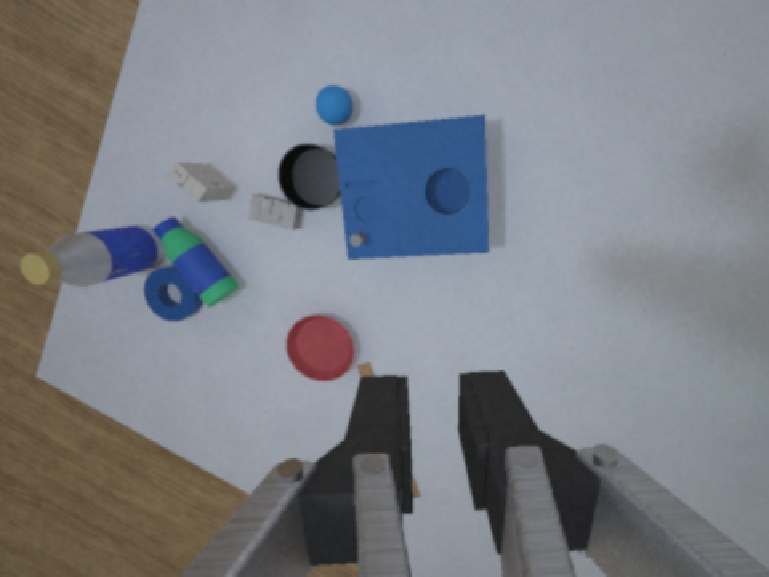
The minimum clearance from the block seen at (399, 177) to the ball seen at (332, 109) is 1.1cm.
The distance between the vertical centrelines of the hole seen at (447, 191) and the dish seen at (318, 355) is 24.7cm.
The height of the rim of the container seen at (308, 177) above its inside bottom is 2.8cm.
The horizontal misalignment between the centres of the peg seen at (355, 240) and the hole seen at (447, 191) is 9.9cm.
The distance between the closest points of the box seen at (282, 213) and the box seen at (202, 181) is 3.1cm.
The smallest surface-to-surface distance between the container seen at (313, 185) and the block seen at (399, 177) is 0.7cm.
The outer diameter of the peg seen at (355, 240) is 1.2cm.
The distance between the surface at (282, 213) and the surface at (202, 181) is 8.8cm.
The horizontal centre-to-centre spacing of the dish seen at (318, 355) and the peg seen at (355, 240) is 16.0cm.
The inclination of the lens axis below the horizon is 72°.
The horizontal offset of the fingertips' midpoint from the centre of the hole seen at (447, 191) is 5.0cm.
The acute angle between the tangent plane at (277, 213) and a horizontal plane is 0°.
